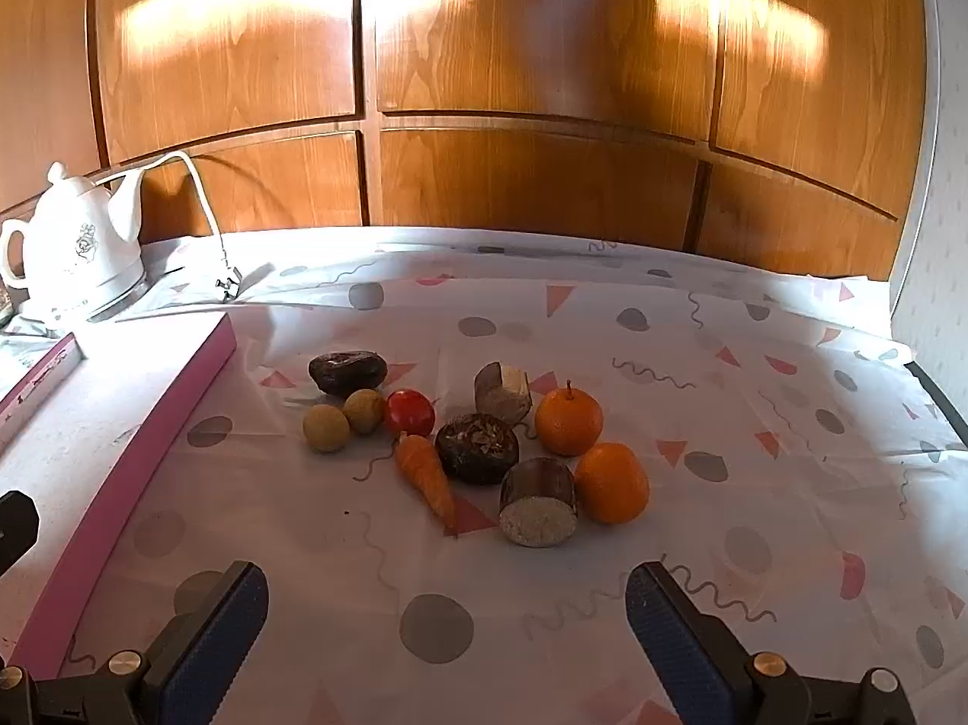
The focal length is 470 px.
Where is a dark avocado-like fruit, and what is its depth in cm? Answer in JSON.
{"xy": [347, 372], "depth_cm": 28.0}
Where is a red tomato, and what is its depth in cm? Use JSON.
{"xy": [411, 412], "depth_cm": 25.9}
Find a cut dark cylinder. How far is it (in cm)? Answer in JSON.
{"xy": [538, 503], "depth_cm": 19.8}
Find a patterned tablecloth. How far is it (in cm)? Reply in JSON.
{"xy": [806, 602], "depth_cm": 17.3}
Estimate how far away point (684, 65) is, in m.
0.345
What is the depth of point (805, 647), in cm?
15.4
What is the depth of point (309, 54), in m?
0.371
